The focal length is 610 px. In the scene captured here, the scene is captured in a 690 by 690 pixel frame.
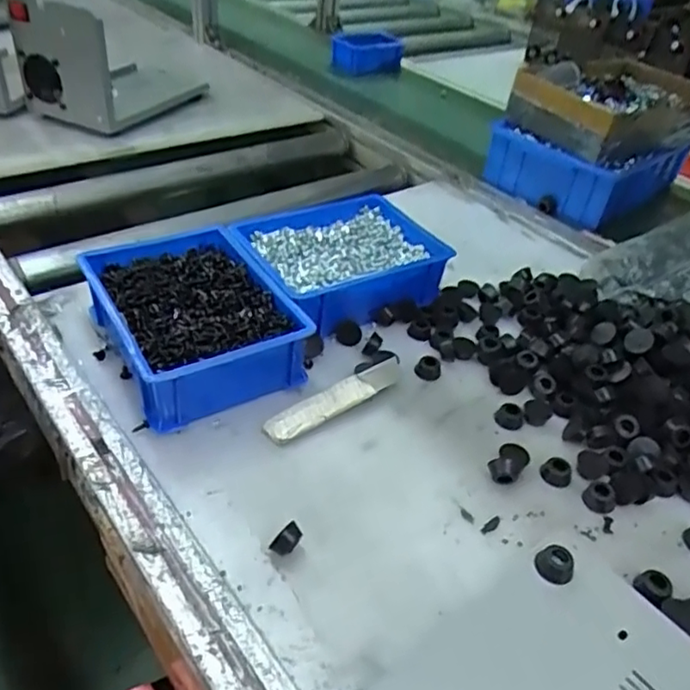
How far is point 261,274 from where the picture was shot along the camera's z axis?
22.60 inches

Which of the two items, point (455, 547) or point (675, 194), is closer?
point (455, 547)

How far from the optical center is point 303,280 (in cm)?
59.1

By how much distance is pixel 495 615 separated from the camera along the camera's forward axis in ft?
1.265

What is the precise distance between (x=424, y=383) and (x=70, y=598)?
1168mm

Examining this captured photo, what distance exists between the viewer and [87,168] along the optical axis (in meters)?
0.846

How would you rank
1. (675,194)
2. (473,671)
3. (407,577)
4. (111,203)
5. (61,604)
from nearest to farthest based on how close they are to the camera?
(473,671) → (407,577) → (111,203) → (675,194) → (61,604)

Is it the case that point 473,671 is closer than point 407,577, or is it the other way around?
point 473,671

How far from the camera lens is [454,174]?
93.1 cm

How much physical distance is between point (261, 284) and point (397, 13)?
5.247ft

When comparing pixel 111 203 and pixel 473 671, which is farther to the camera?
pixel 111 203

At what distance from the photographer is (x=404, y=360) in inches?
22.79

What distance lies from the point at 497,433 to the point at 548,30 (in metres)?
1.250

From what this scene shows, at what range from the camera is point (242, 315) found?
1.761 ft

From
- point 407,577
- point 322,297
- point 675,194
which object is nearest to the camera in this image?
point 407,577

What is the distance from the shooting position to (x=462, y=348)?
1.979 ft

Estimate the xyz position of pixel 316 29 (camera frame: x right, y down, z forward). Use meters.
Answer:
(-0.080, -0.878, 1.708)

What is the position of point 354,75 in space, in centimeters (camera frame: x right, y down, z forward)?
(2.2, -59.5, 135.2)

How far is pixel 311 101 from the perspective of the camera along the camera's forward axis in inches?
44.49

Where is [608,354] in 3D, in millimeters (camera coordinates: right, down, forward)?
(239, 9, 556)

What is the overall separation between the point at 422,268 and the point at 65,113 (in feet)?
1.915

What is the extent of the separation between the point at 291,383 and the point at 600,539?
0.275 m

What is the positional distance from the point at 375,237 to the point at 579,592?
0.415 m
